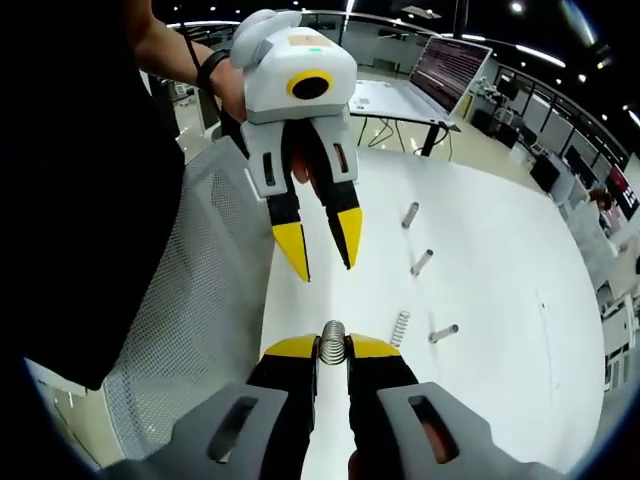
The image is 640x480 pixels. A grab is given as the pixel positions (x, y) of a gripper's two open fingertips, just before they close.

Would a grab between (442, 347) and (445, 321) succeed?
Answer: Yes

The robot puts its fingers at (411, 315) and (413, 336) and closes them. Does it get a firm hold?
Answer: No

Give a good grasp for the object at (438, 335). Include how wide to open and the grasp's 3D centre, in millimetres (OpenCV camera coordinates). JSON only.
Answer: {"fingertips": [[441, 324], [444, 344]], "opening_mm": 29, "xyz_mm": [154, 120, 236]}

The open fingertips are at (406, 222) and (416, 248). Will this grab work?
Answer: No

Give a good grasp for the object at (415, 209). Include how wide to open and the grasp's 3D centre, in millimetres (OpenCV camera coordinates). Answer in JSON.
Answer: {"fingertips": [[408, 205], [411, 228]], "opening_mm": 55, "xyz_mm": [146, -49, 356]}

